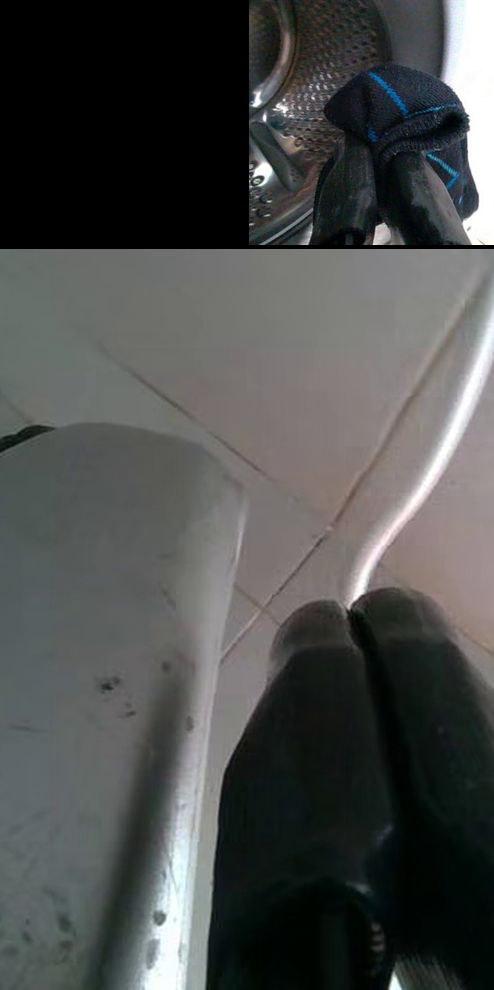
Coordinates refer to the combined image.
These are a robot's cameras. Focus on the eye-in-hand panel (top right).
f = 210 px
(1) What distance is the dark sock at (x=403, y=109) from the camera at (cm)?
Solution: 7.2 centimeters.
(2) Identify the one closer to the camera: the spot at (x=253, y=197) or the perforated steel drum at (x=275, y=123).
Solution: The spot at (x=253, y=197).
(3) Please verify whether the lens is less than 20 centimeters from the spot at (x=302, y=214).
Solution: No.
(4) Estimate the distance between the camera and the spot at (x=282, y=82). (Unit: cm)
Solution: 48.3 centimeters.
